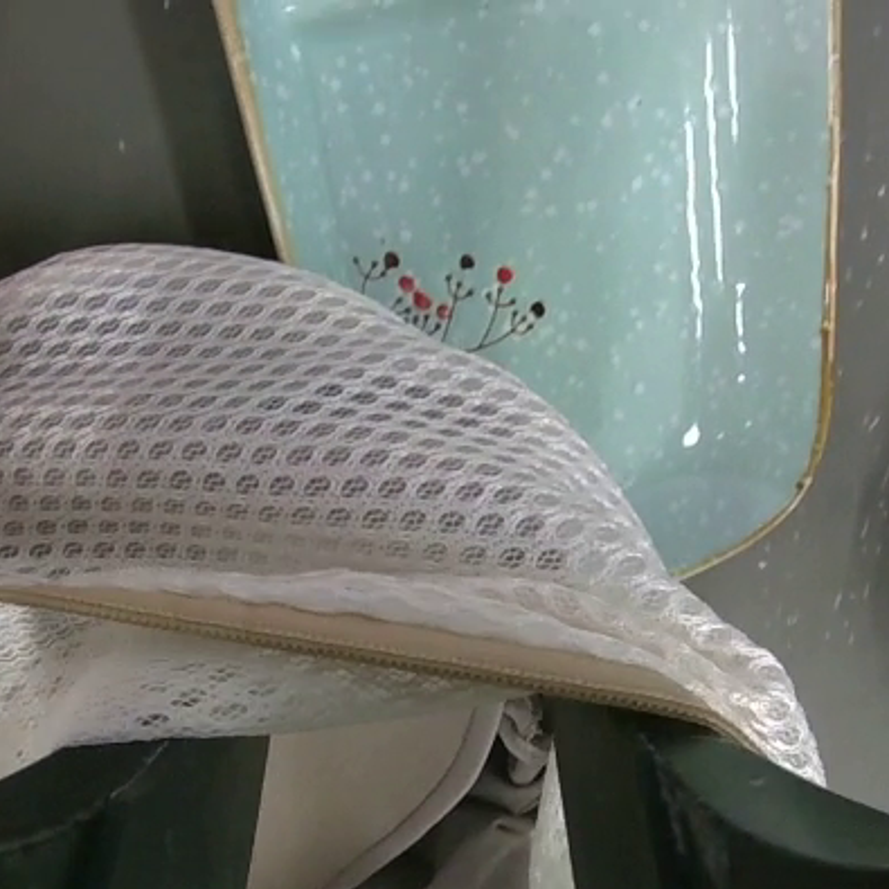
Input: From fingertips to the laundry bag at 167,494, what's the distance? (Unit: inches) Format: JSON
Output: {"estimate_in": 2.0}
